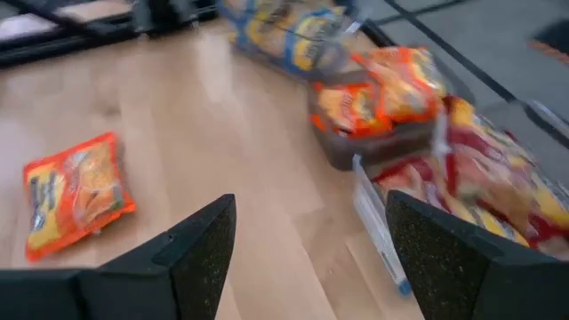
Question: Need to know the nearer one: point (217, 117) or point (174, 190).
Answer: Point (174, 190).

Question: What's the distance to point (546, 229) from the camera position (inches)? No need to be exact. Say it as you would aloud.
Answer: Eleven inches.

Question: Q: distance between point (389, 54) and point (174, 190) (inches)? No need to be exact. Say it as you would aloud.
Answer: Fourteen inches.

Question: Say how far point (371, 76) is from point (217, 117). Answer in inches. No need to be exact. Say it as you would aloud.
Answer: Ten inches.

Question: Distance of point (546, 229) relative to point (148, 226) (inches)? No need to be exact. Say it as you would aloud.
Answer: Seventeen inches.

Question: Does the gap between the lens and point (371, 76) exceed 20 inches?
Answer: Nope.

